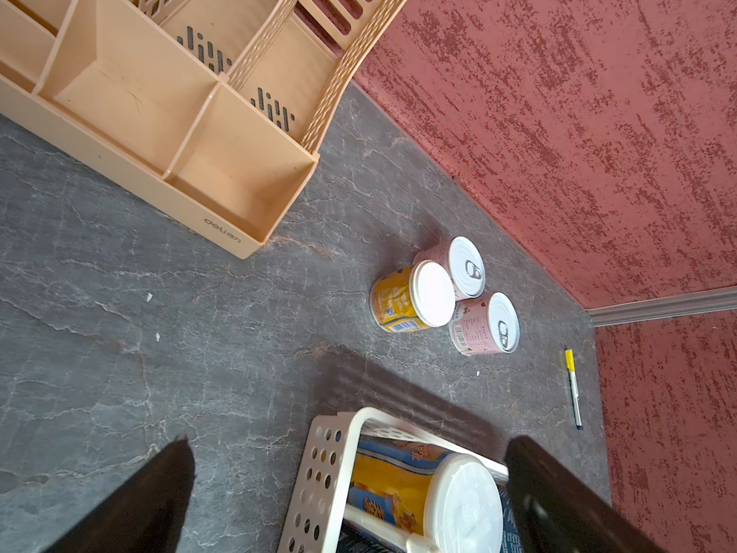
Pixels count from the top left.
farther item, the spot at pixel (681, 453) vs the spot at pixel (39, 32): The spot at pixel (681, 453).
dist the spot at pixel (681, 453) to the spot at pixel (702, 211): 447 millimeters.
camera depth of the spot at pixel (735, 440): 645 millimeters.
depth at the spot at pixel (24, 240): 201 millimeters.
camera depth of the spot at pixel (608, 449): 771 millimeters.
distance from camera to the spot at pixel (486, 131): 525 millimeters.
